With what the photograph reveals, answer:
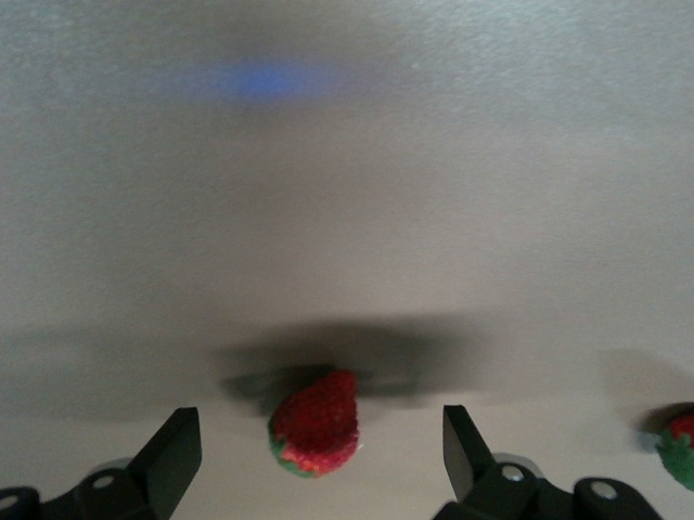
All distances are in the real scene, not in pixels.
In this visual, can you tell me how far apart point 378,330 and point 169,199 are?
82mm

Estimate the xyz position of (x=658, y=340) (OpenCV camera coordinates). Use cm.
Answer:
(11.7, 3.0, 15.8)

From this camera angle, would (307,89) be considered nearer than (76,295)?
Yes

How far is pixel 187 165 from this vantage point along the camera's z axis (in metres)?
0.121

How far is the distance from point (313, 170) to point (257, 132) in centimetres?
1.9

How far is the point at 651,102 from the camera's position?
117 millimetres

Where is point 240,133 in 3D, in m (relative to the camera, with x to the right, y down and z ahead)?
(-0.031, -0.036, 0.117)

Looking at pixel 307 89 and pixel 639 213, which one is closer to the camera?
pixel 307 89

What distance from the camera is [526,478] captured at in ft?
0.333

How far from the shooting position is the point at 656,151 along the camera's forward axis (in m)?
0.123

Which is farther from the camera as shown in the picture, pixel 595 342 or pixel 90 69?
pixel 595 342

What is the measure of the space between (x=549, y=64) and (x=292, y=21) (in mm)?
69

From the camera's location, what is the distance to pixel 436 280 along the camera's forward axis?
0.142 meters

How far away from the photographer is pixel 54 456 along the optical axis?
0.178 metres

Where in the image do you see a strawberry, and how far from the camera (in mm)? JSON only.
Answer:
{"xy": [316, 425], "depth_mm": 145}

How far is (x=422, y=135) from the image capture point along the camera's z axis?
0.119m

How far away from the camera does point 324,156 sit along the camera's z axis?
0.397ft

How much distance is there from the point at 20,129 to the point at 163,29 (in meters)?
0.050
